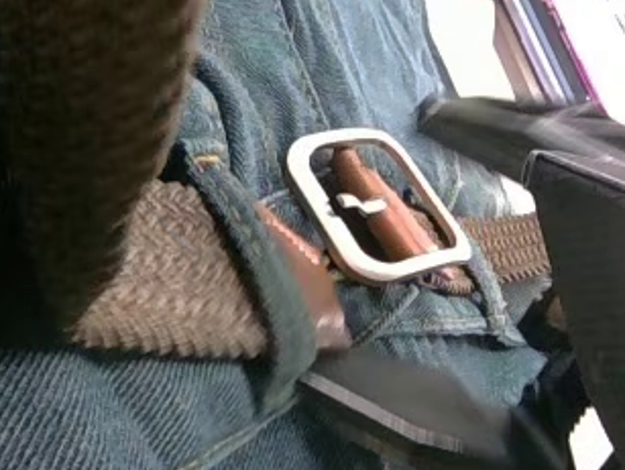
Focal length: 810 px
> Checking: how far is pixel (434, 245) from my camera right now? No need to be exact.
about 20 cm
> What depth would a depth sensor at the camera report for the small silver rectangular buckle at pixel (371, 208)? No need to be exact.
about 19 cm
> Find the depth of pixel (334, 397). No need to be exact.
about 16 cm
> If I'm looking through this camera, how far away is pixel (216, 249)? No need to be exact.
about 13 cm
> Which of pixel (245, 277) and pixel (422, 216) is the camera farther from?
pixel (422, 216)
> How far into the scene is pixel (298, 418), counting from the camera? No need to be exact.
about 16 cm
